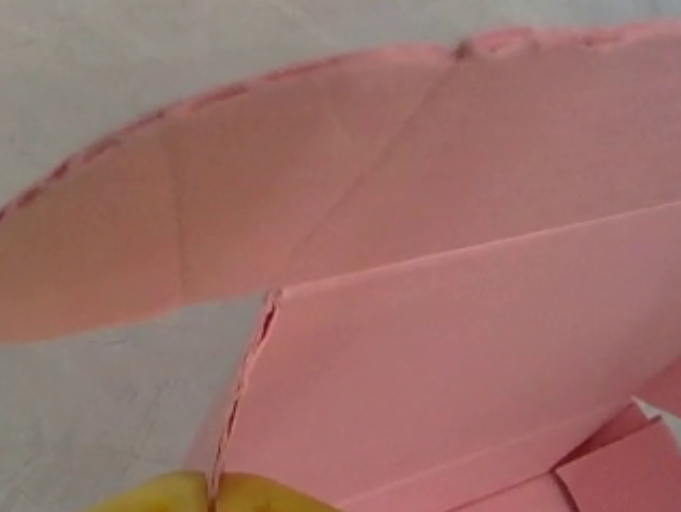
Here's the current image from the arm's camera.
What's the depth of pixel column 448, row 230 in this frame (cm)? about 8.8 centimetres
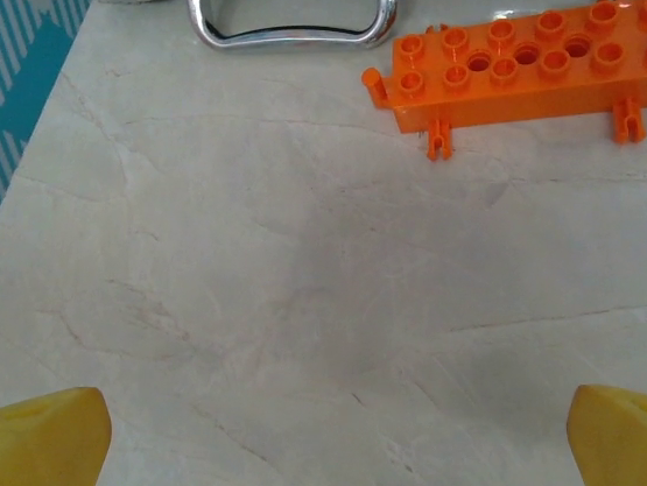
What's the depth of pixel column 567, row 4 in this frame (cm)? about 17.8 centimetres
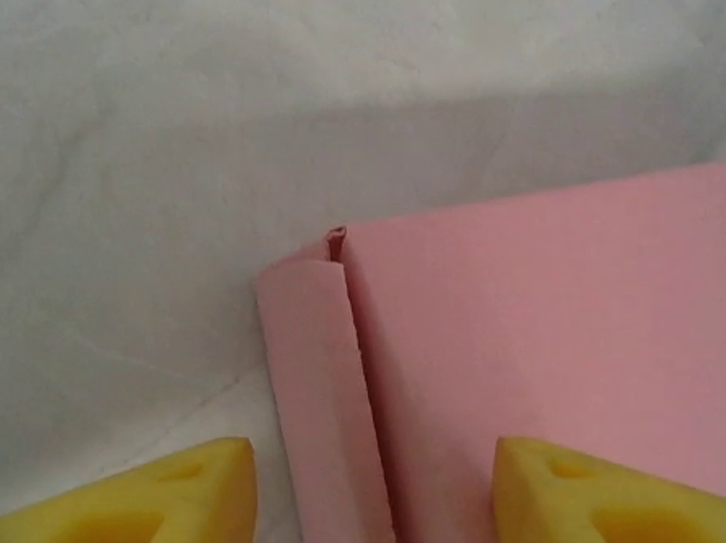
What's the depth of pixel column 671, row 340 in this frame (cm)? about 12.7 centimetres
